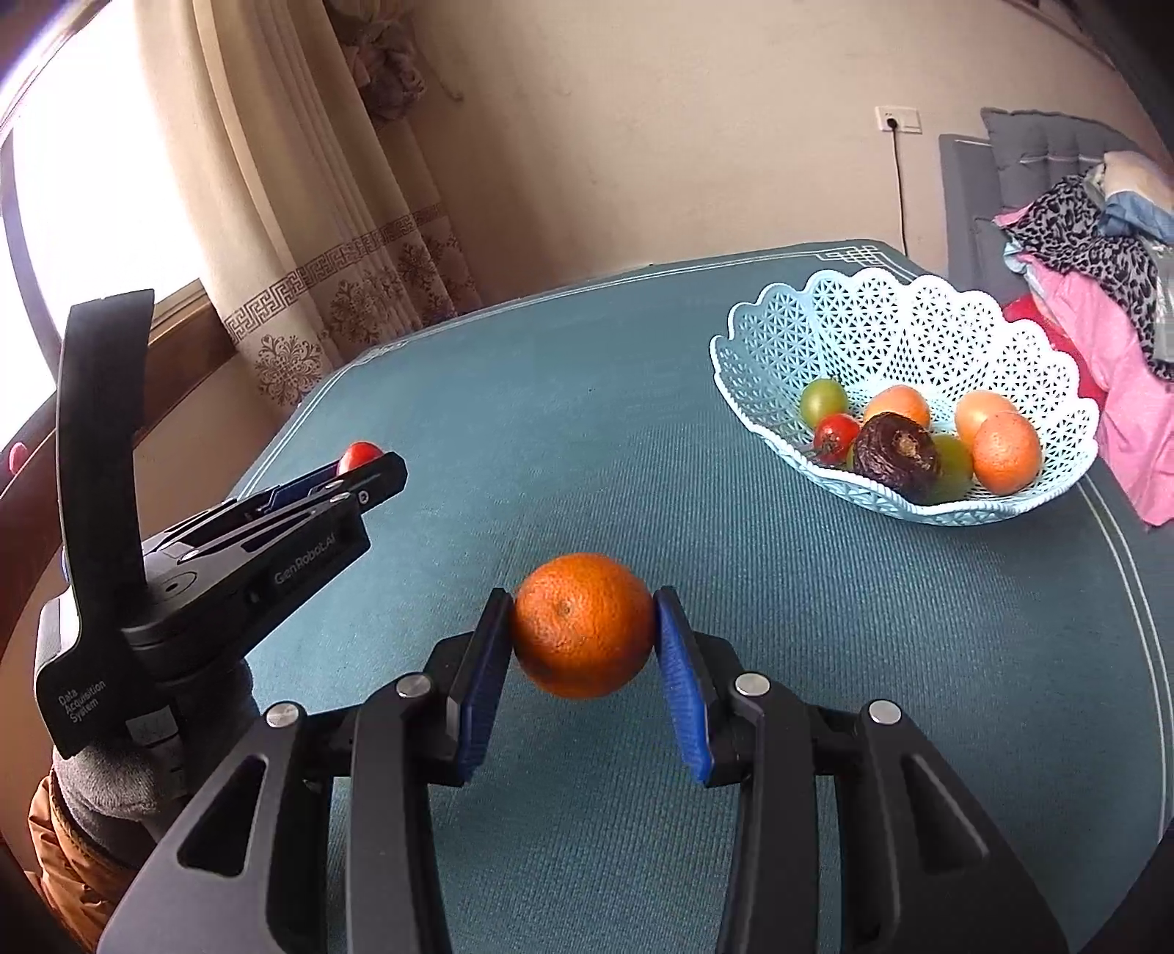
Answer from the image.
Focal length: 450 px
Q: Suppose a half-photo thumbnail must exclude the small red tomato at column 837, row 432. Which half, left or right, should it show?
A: left
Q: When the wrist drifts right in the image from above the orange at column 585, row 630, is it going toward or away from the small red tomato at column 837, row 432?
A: toward
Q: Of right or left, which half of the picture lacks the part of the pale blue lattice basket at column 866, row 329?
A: left
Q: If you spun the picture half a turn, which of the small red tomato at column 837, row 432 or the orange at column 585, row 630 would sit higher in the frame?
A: the orange
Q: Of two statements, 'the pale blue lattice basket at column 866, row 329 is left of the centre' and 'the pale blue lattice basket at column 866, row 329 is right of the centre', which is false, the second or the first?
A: the first
